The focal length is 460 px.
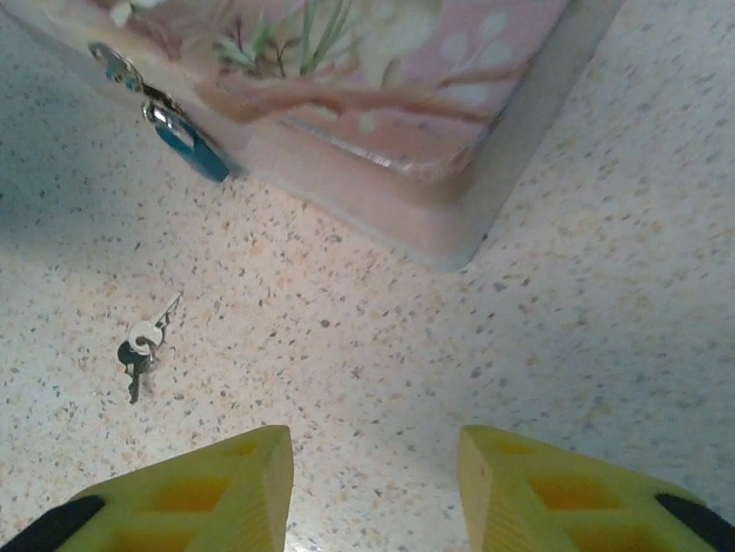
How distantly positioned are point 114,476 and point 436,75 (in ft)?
0.649

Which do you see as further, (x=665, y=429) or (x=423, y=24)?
(x=665, y=429)

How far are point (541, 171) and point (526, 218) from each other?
0.022 m

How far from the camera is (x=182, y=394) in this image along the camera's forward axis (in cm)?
19.5

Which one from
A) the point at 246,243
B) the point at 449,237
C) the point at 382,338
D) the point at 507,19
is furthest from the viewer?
the point at 246,243

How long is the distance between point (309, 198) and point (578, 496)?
0.149 meters

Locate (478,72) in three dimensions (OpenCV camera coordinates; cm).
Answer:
(2.6, -4.8, 10.8)

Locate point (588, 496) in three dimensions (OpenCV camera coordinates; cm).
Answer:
(3.4, 3.3, 6.9)

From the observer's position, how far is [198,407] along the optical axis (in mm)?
192

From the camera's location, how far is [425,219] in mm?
133

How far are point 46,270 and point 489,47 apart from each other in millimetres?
231

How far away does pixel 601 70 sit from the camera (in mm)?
194

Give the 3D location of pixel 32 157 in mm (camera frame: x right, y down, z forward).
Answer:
(-187, -66, 254)

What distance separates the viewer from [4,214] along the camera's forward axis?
0.808 feet

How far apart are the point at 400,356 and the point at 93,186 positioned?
183 millimetres

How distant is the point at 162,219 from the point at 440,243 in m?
0.142

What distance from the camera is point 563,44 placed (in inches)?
5.08

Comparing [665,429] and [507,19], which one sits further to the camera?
[665,429]

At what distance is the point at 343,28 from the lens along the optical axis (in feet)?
0.396

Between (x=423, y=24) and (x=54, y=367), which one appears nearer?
(x=423, y=24)

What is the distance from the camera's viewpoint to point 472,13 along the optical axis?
0.371ft

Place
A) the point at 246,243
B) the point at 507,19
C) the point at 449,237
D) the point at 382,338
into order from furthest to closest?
the point at 246,243
the point at 382,338
the point at 449,237
the point at 507,19

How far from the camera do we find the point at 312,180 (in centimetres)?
16.0
